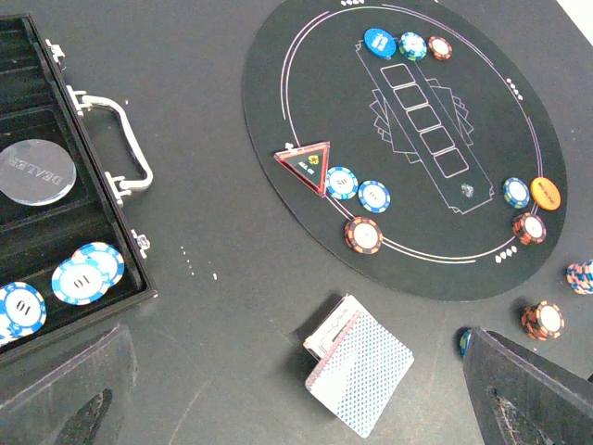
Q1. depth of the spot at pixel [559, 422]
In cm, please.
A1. 6.2 cm.

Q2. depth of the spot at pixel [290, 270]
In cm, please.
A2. 36.7 cm.

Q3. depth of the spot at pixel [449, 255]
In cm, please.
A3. 42.6 cm.

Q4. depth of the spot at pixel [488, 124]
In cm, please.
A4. 52.2 cm.

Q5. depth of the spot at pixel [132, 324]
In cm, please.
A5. 31.2 cm.

